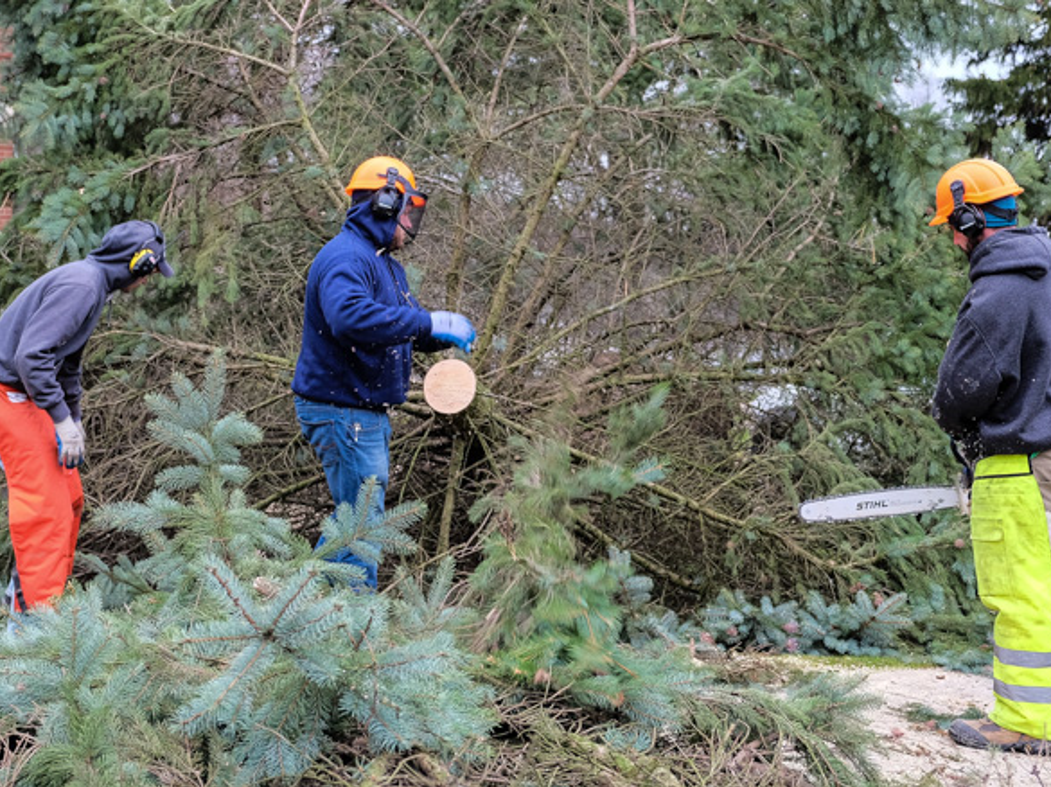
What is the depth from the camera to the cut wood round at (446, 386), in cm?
478.9
